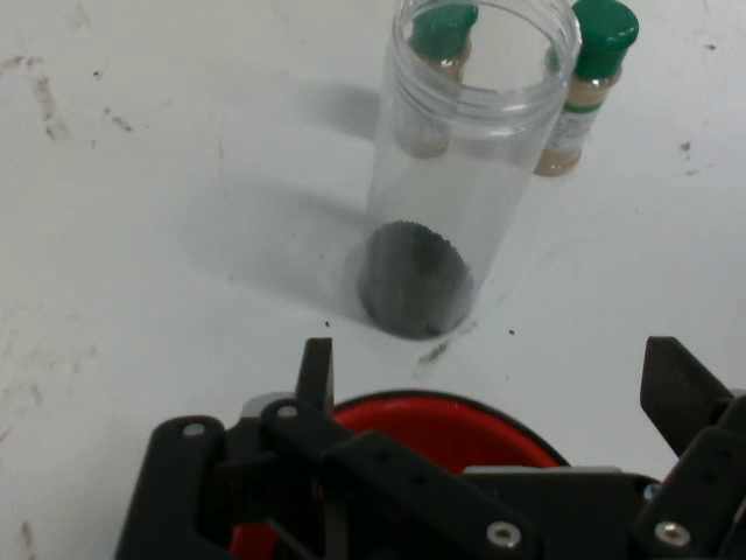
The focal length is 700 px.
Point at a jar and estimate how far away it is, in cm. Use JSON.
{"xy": [441, 204], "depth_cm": 27.4}
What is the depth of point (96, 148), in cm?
41.4
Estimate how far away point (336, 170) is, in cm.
41.9
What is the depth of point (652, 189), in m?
0.43
